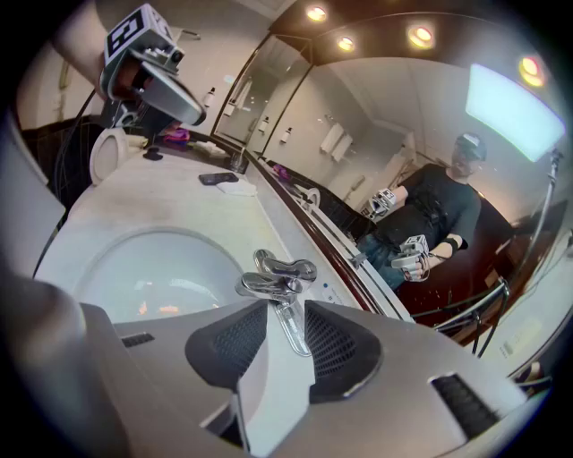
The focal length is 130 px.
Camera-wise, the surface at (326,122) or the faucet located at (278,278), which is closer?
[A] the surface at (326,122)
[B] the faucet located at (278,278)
B
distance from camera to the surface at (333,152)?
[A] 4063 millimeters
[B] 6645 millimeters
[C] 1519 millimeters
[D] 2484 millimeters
C
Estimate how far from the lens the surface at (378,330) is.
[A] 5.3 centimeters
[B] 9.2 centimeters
A
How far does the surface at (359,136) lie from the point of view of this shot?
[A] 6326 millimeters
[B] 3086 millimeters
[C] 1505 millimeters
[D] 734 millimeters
C
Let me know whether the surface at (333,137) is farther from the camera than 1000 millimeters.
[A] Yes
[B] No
A
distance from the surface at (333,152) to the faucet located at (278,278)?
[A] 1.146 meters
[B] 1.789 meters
B
